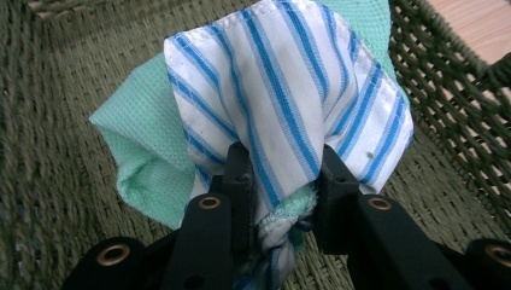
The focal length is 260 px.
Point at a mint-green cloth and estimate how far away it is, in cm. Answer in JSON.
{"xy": [135, 120], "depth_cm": 11.4}
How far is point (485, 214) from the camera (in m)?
0.187
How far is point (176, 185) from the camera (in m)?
0.132
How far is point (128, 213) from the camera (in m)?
0.190
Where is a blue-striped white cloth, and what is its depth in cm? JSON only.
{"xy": [282, 86], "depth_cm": 8.2}
